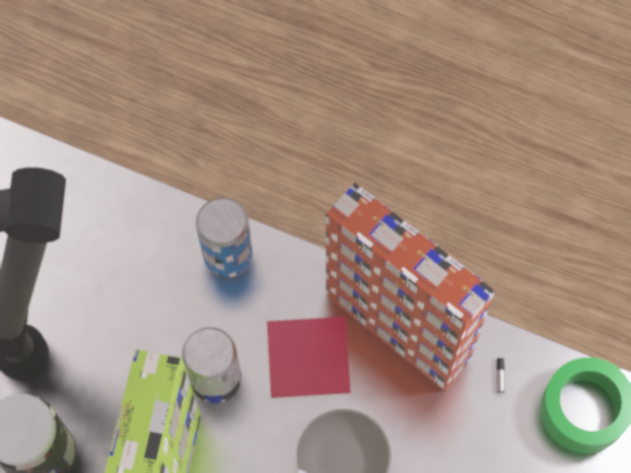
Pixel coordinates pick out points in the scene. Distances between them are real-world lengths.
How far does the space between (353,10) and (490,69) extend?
0.303 m

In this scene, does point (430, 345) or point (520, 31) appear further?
point (520, 31)

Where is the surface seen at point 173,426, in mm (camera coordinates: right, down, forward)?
(-158, 211, 1585)

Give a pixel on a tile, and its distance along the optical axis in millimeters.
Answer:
(308, 357), 1833 millimeters

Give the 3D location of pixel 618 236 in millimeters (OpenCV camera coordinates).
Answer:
(575, -1, 2708)

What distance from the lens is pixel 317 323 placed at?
1.849 metres

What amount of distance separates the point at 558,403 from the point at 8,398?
0.666 metres

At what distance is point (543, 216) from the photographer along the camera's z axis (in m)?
2.724

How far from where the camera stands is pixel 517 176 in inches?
108.39

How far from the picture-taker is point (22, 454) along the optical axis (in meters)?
1.641

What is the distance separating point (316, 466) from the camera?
1.780 metres

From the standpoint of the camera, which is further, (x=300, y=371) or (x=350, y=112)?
(x=350, y=112)

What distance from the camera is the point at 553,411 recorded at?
1.759 m

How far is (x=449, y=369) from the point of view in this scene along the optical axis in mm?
1728

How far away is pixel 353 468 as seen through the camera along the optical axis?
70.07 inches

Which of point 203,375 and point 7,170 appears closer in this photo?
point 203,375

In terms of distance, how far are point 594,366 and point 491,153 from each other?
1.043 metres

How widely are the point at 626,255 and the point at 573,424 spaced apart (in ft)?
3.274

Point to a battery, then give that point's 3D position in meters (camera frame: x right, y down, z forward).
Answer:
(500, 374), at (0.235, 0.176, 1.815)
